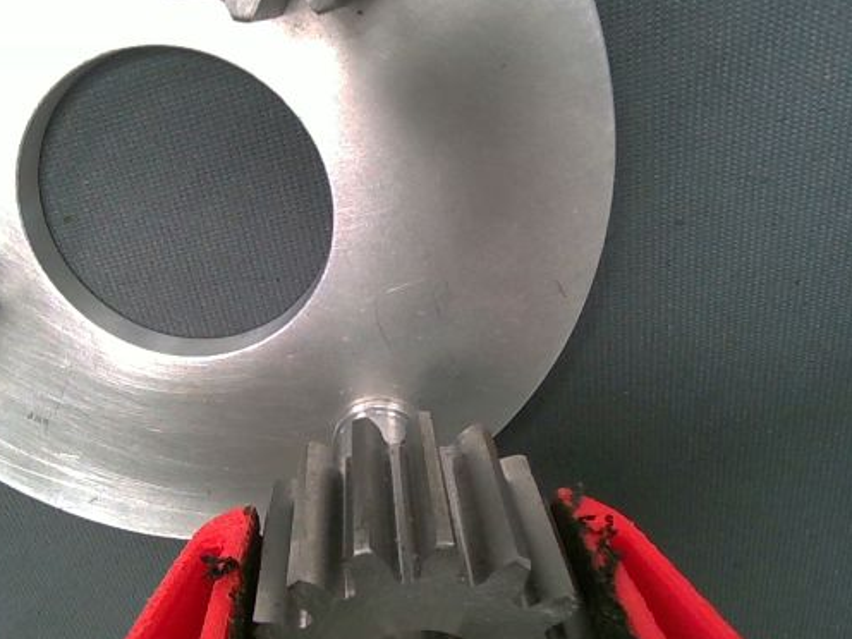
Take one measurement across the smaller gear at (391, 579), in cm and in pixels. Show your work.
Real span ≈ 3.6 cm
Opposite edges: (260, 579), (571, 579)
Span in pixels = 571 − 260 = 311 px
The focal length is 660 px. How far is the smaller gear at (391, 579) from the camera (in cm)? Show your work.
Depth = focal length × real span / span in pixels = 660 × 3.6 / 311 = 7.6 cm
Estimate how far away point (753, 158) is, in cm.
10.6
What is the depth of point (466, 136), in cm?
9.9
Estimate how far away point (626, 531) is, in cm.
7.9
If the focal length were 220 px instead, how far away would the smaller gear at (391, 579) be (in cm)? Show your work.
Depth = focal length × real span / span in pixels = 220 × 3.6 / 311 = 2.5 cm
